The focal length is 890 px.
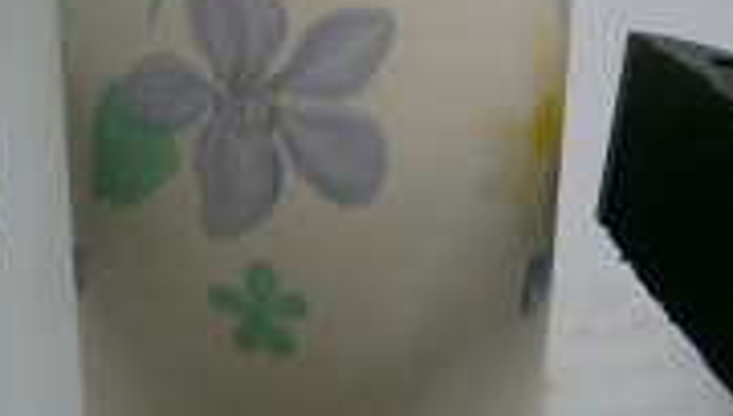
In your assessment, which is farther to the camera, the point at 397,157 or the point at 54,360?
the point at 54,360

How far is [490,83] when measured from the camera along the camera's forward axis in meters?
0.10

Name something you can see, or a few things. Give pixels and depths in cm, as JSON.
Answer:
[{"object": "cup", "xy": [319, 59], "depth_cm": 9.2}]

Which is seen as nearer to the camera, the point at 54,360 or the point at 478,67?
the point at 478,67

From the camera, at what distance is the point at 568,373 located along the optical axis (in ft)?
0.83

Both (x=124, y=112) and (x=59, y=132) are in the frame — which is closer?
(x=124, y=112)

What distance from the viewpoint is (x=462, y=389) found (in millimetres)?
103

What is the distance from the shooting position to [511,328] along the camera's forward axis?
105mm

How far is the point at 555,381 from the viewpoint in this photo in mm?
252

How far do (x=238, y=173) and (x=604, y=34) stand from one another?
8.59 inches

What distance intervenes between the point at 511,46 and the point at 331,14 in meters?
0.02

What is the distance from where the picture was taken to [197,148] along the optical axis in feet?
0.31

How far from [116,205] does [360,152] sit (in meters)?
0.03

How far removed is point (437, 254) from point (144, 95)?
1.41 inches

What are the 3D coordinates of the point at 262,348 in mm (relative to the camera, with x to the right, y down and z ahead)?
(-12, 15, 97)

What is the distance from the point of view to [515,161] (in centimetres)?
10.0

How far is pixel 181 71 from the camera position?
0.09 m

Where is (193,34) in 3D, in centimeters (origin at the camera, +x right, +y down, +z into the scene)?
(-1.8, -1.8, 9.1)
